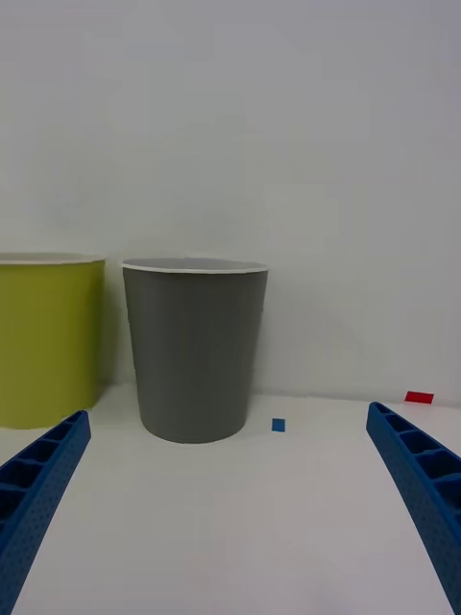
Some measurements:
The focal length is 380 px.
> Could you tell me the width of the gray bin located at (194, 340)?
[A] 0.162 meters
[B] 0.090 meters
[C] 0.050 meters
[A]
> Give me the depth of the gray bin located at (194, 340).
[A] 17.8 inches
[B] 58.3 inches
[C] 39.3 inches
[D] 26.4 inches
[A]
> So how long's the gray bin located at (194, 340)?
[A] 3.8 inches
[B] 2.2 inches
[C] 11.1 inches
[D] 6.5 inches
[C]
